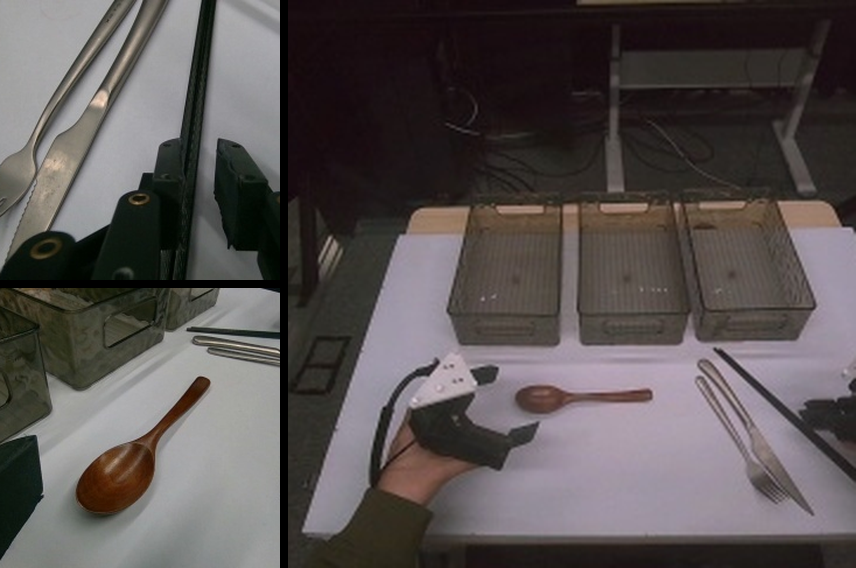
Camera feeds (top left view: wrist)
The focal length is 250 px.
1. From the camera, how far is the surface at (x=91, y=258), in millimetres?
Roughly 64 millimetres
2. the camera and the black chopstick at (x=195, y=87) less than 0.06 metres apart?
No
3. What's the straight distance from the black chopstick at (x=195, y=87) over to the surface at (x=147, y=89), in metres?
Roughly 0.027 metres
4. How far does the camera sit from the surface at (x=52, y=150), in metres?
Roughly 0.145 metres
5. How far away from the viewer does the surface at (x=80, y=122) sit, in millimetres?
Roughly 147 millimetres
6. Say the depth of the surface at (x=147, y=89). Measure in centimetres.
Roughly 14.7 centimetres
